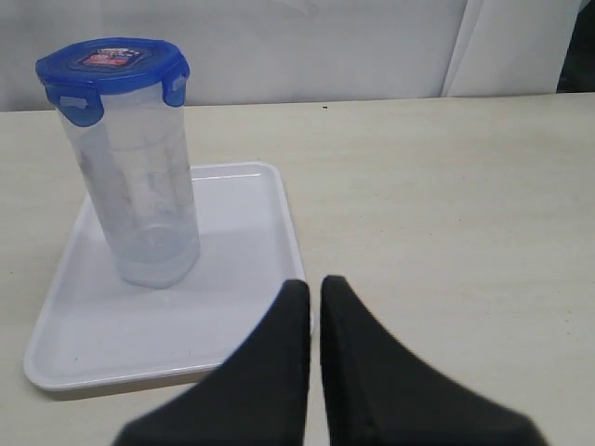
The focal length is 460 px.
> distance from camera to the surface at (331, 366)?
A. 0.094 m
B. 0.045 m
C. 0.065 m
A. 0.094 m
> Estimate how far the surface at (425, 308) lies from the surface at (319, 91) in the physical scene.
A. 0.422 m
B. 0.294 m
A. 0.422 m
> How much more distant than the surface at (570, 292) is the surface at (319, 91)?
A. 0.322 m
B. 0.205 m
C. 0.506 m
A. 0.322 m
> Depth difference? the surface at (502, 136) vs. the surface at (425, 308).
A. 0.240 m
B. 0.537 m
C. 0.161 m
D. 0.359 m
A. 0.240 m
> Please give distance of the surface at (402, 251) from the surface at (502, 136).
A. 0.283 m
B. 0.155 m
A. 0.283 m
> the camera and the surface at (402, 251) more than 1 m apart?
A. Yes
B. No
B. No
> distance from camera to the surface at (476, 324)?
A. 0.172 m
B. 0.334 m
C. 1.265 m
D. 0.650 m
B. 0.334 m
